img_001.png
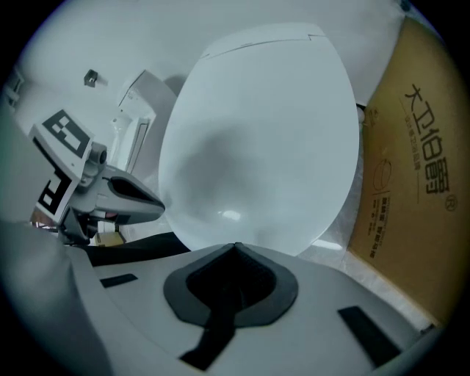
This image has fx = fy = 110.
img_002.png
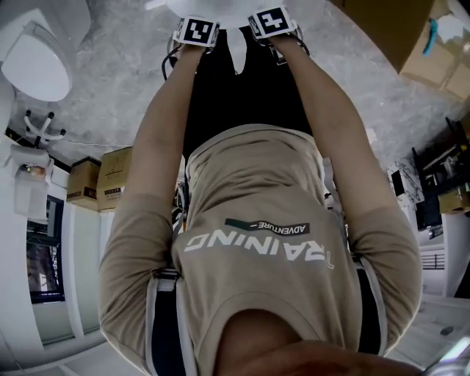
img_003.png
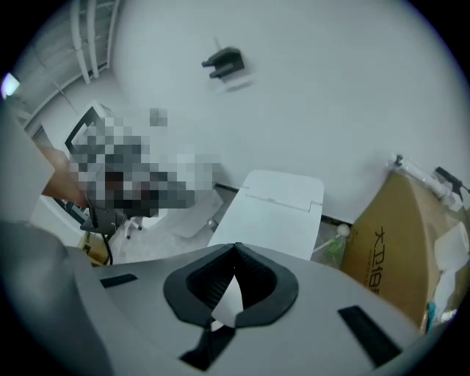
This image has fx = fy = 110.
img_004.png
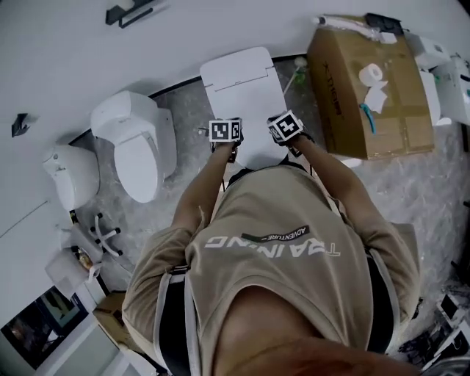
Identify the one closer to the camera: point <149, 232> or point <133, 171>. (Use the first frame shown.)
Point <133, 171>

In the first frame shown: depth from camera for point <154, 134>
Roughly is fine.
56 centimeters

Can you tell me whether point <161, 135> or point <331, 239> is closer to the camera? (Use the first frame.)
Point <331, 239>

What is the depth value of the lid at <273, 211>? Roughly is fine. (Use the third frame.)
44 centimeters

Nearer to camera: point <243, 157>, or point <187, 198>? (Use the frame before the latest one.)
Point <187, 198>

